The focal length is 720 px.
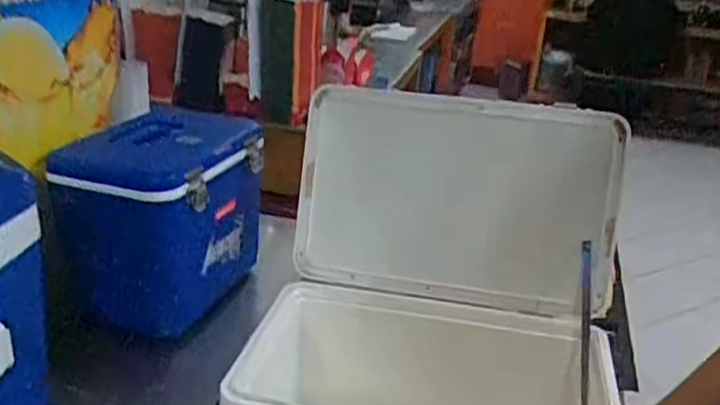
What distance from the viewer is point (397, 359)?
3.887ft

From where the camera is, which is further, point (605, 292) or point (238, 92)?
point (238, 92)

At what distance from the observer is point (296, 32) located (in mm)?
1836

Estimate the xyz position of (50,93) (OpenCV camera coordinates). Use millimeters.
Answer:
(-446, -158, 1035)

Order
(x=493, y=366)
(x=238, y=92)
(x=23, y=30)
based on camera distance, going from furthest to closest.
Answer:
(x=238, y=92) > (x=493, y=366) > (x=23, y=30)

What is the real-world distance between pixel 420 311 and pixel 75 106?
0.614 m

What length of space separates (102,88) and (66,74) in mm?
82

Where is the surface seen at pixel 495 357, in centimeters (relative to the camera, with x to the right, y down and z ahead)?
(21.7, 24.9, 115.4)

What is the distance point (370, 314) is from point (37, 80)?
1.962 ft

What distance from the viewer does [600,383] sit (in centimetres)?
108.5

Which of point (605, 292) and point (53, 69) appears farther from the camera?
point (605, 292)

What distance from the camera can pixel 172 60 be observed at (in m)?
2.266

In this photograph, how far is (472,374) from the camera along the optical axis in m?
1.189

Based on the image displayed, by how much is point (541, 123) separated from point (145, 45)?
151.7 centimetres

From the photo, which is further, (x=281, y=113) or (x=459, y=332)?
(x=281, y=113)

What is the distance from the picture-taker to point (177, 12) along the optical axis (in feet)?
7.068

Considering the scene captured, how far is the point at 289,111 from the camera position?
2.229 m

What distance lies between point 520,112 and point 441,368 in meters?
0.436

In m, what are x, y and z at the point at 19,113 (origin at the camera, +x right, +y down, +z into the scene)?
(-0.465, -0.122, 0.982)

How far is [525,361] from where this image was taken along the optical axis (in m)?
1.150

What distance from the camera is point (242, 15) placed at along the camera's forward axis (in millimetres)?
2089

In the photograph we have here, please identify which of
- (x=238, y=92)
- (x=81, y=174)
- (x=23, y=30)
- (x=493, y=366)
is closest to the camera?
(x=23, y=30)

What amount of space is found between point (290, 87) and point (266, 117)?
0.257 metres
